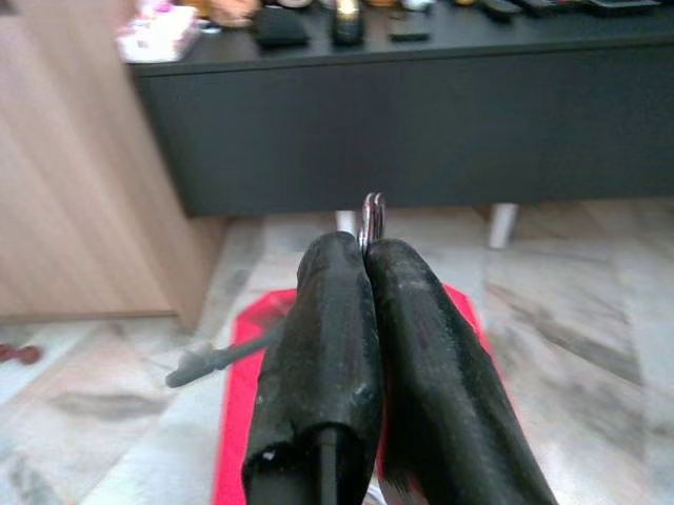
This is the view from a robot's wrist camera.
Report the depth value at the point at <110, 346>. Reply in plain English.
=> Around 99.7 centimetres.
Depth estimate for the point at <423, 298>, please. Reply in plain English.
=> It's roughly 6.7 centimetres from the lens.
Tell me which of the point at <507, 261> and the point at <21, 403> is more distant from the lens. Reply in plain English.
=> The point at <507, 261> is further.
